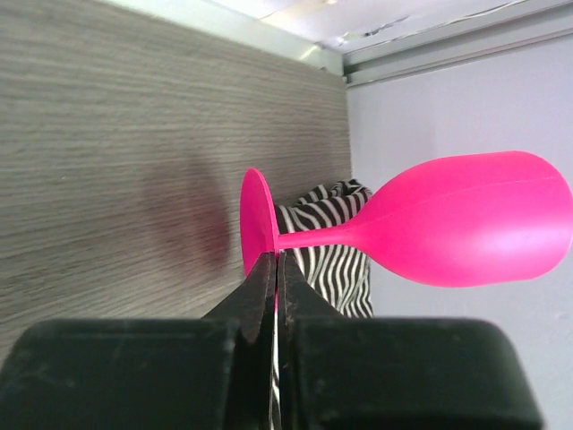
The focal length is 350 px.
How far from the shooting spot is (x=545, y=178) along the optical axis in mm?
165

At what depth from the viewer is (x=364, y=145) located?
0.390 metres

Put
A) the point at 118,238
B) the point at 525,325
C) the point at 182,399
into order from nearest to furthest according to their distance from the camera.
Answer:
1. the point at 182,399
2. the point at 118,238
3. the point at 525,325

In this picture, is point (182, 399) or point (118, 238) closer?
point (182, 399)

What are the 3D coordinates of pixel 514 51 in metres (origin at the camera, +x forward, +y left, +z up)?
(0.297, -0.199, 0.143)

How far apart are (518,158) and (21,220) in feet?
0.734

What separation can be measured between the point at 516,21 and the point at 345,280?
0.249 m

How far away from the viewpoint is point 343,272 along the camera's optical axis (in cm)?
26.4

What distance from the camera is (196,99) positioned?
0.193 metres

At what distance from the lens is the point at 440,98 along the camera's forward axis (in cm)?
33.7

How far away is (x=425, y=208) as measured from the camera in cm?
16.7

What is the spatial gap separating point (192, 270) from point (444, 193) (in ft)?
0.445

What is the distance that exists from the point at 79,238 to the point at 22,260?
2.1cm

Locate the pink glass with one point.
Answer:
[466, 219]

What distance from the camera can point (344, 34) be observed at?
303 millimetres

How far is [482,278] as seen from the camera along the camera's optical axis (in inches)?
6.56

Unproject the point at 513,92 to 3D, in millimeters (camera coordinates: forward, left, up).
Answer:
(302, -201, 110)
